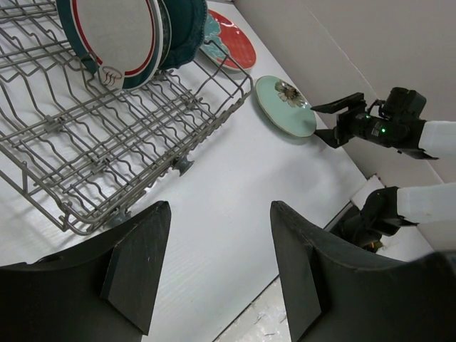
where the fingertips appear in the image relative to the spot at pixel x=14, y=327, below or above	Above.
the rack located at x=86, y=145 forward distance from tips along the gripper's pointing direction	19.8 centimetres.
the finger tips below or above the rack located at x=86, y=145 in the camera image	Below.
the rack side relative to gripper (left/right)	Left.
